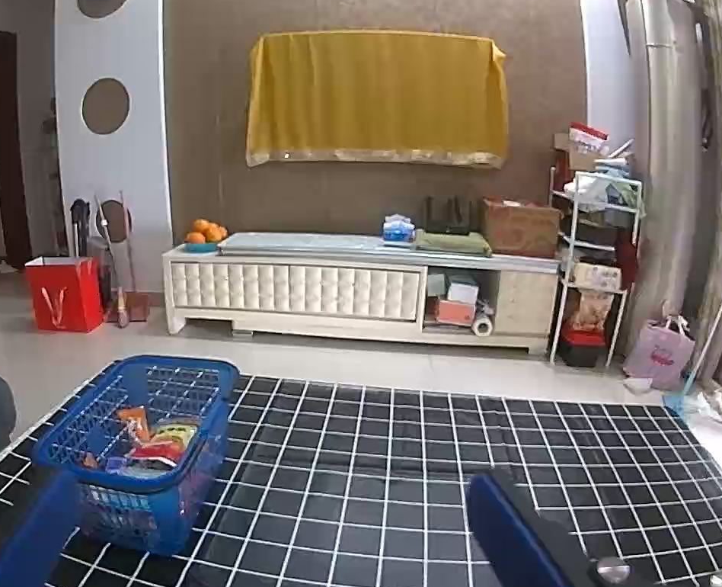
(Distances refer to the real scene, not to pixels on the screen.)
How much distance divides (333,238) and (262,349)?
0.613m

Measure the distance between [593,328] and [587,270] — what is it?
10.69 inches

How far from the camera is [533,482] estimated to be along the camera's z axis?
584 millimetres

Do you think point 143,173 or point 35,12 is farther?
point 35,12

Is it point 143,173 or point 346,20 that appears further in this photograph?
point 143,173

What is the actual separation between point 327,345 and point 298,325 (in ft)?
0.490

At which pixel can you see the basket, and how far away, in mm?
[133, 481], 356 mm

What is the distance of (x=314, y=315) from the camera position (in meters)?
2.002

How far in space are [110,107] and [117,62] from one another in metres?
0.251

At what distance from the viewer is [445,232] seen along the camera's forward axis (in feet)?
6.820

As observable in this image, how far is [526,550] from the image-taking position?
0.092 metres

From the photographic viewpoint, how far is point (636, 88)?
5.821 feet

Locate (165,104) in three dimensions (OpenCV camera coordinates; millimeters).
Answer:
(-949, -994, 2097)

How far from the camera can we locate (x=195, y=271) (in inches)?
77.41

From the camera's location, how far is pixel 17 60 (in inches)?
106.46

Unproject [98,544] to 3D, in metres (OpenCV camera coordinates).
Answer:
(-0.288, 0.284, 0.410)

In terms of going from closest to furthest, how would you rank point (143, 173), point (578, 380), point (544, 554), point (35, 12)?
1. point (544, 554)
2. point (578, 380)
3. point (143, 173)
4. point (35, 12)

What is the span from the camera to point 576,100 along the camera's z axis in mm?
1990
